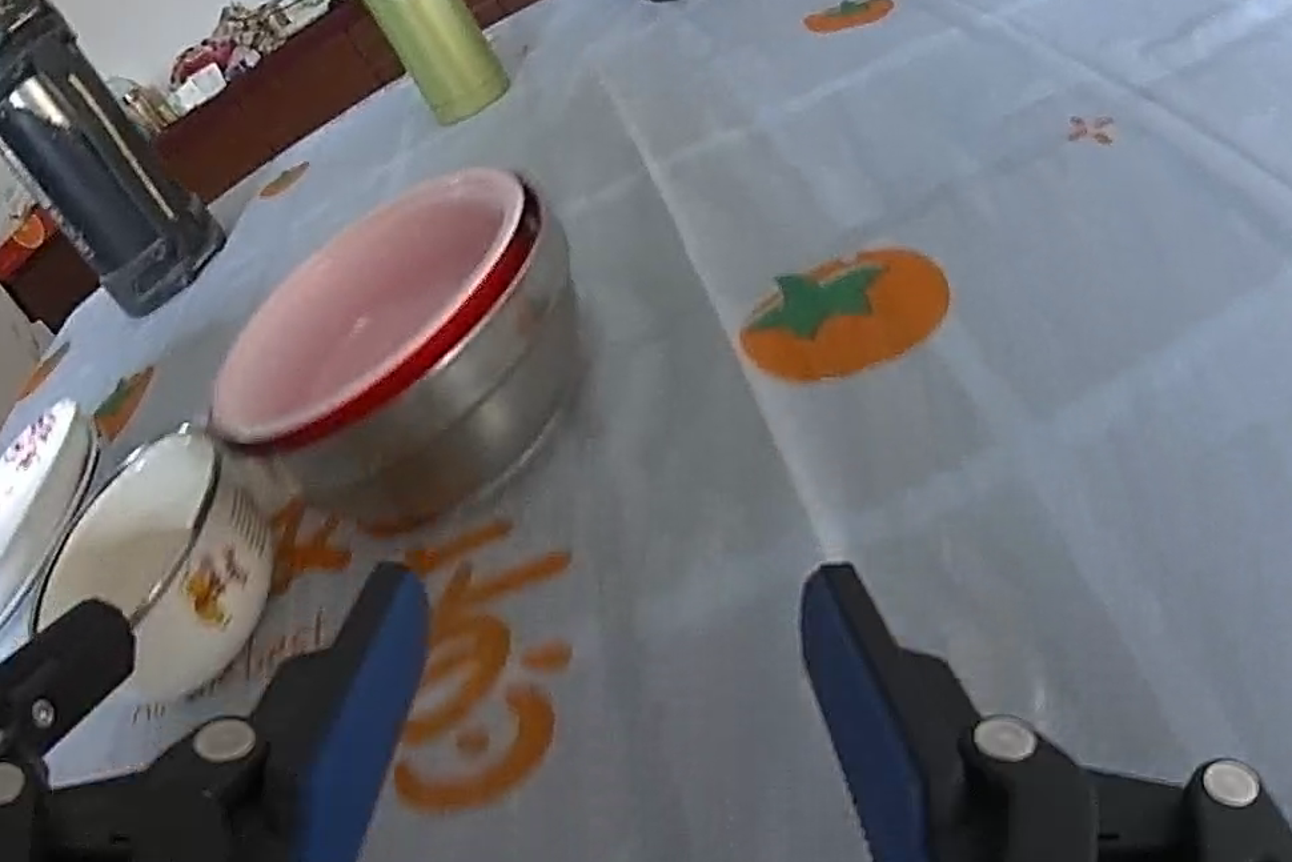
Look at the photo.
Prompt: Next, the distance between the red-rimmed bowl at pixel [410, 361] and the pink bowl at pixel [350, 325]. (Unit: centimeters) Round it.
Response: 10 cm

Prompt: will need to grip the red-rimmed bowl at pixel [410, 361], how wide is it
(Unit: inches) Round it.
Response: 4 in

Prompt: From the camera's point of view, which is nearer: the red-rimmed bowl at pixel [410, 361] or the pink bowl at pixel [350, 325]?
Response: the red-rimmed bowl

